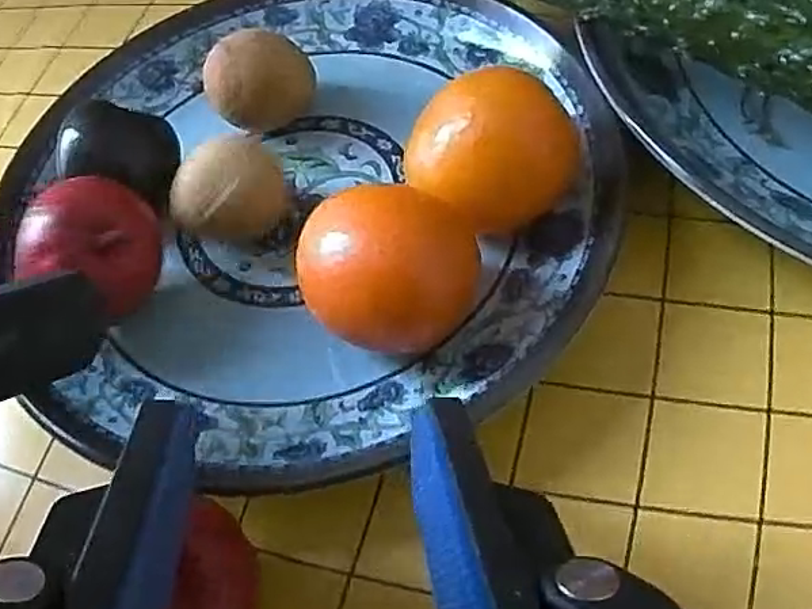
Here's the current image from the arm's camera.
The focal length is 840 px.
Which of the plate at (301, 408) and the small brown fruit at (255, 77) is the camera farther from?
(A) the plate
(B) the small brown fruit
(B)
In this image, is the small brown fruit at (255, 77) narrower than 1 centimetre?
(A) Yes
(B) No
(B)
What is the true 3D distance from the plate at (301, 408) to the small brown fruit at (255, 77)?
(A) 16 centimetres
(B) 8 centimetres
(B)
